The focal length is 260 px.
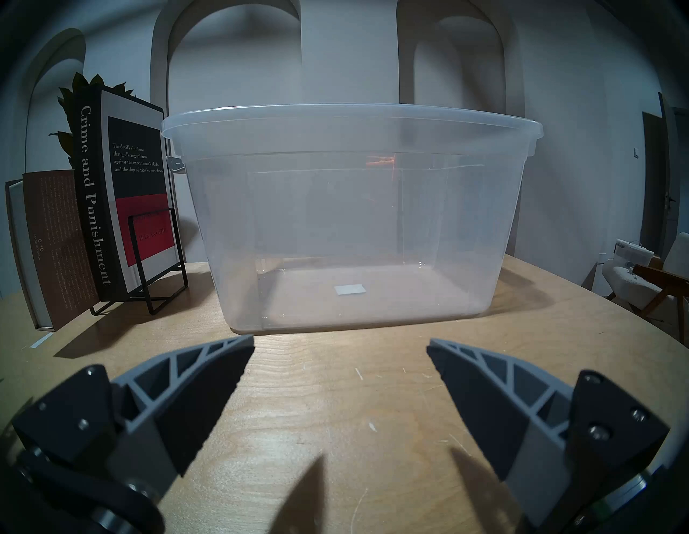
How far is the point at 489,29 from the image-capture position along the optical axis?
1.350 metres

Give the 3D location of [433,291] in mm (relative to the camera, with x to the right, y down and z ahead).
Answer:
(105, 29, 295)

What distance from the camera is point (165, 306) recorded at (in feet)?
1.206

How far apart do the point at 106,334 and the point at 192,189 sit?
9.13 inches

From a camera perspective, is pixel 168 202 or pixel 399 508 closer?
pixel 399 508

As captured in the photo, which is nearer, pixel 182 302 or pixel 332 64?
pixel 182 302

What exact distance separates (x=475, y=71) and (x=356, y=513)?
2061mm

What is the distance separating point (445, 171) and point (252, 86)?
1537mm

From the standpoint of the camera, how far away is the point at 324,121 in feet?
0.692

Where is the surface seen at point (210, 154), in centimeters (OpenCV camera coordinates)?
(-11.3, -9.7, 21.5)

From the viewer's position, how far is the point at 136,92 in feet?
3.636

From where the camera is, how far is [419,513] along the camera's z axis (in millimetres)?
115

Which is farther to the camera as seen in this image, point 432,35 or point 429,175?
point 432,35

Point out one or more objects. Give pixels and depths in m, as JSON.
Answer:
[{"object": "storage box", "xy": [350, 224], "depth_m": 0.254}]

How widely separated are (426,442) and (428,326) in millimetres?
156

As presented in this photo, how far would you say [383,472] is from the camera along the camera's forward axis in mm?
142

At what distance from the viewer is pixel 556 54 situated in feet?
4.080

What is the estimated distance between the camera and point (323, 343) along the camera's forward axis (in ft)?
0.907
